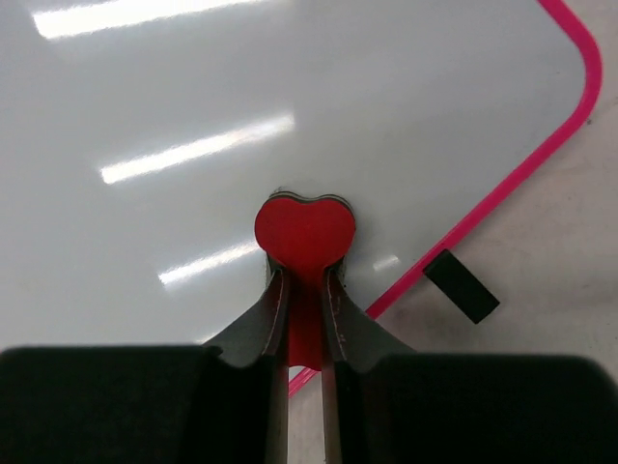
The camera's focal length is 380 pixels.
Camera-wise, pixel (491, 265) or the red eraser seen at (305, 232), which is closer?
red eraser seen at (305, 232)
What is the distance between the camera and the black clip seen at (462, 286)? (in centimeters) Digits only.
14.1
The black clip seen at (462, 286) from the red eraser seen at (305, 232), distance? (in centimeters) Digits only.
6.2
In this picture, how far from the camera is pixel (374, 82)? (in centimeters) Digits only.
15.2
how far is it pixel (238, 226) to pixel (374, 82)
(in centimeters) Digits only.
8.3
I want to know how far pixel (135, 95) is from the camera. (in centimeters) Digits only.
15.9
